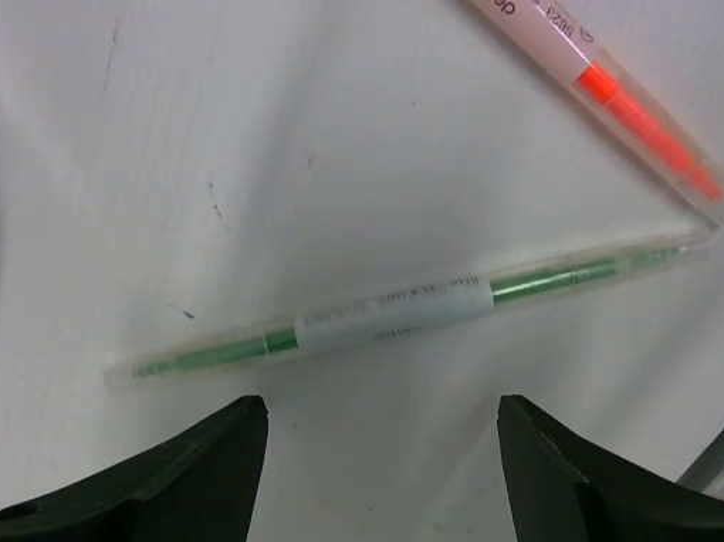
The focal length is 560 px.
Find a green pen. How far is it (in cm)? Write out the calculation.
Pixel: (401, 312)
Endpoints: (109, 384), (704, 239)
Size in pixels = sqrt((704 - 109)^2 + (384 - 239)^2) = 612 px
Real size: about 16.2 cm
Distance from the camera = focal length * real size / size in pixels = 560 * 16.2 / 612 = 14.8 cm
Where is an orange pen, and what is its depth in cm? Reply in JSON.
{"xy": [543, 27], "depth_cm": 11.3}
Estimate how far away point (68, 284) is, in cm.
13.7
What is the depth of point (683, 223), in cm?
13.7
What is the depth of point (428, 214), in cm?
13.3
